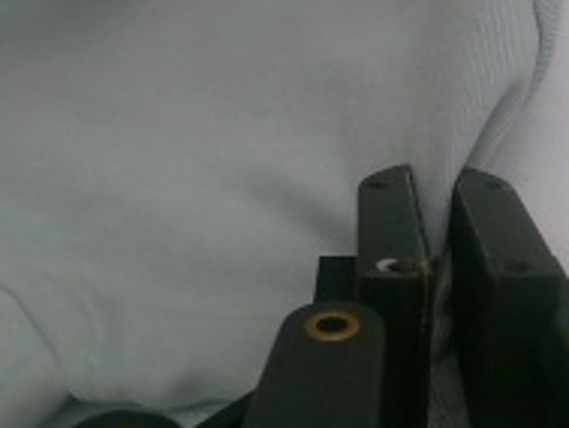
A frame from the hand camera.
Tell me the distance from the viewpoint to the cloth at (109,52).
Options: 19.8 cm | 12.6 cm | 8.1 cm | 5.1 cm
19.8 cm
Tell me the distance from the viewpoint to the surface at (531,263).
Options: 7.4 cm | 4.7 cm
7.4 cm
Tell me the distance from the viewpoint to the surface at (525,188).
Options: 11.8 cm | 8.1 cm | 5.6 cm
11.8 cm
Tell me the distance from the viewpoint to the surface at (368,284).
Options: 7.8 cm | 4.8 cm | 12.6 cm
7.8 cm
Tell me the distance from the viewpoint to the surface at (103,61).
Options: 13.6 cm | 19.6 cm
19.6 cm
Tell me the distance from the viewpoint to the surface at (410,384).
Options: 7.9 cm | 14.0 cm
7.9 cm
